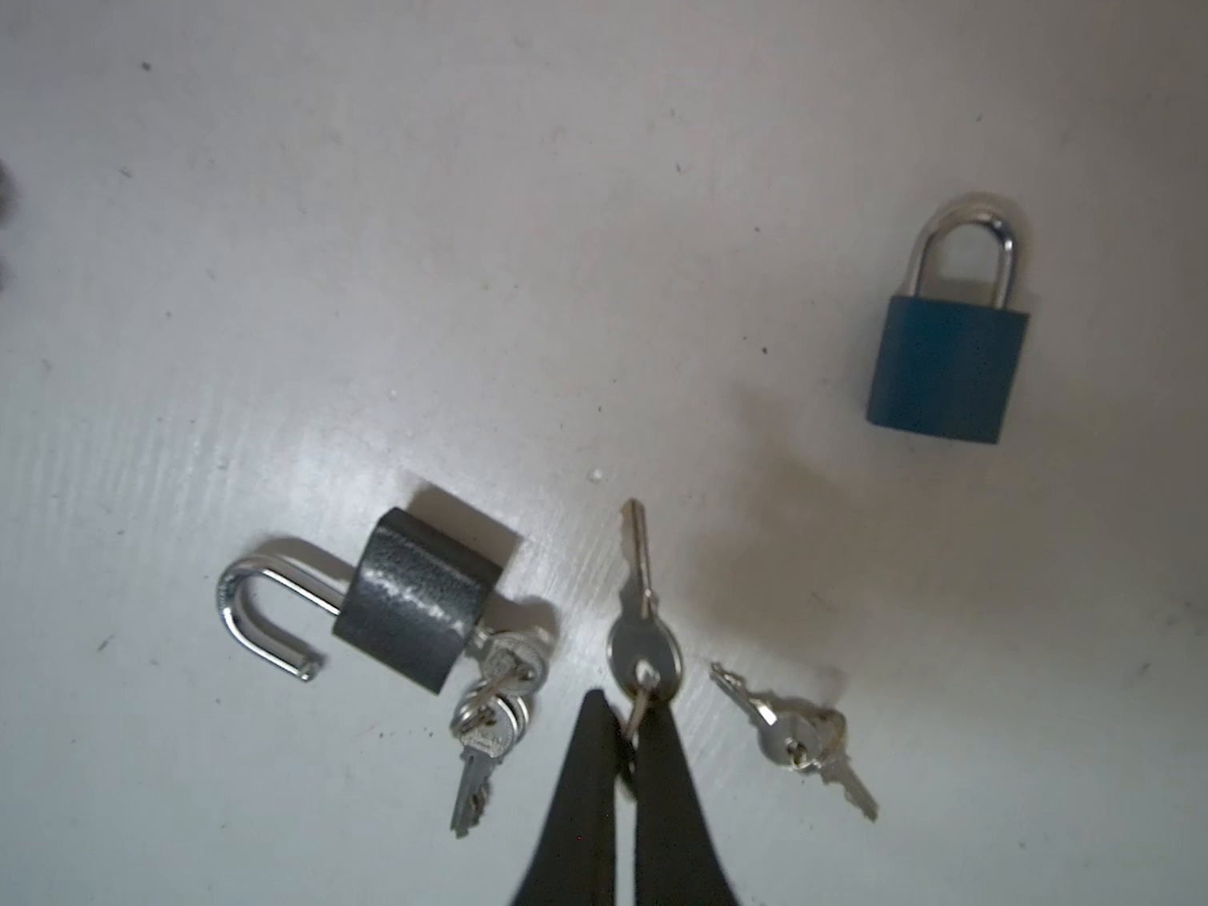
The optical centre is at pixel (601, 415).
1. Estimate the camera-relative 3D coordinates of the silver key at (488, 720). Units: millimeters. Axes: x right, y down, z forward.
(-34, 70, 130)
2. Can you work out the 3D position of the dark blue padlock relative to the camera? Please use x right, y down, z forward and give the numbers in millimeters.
(62, -9, 105)
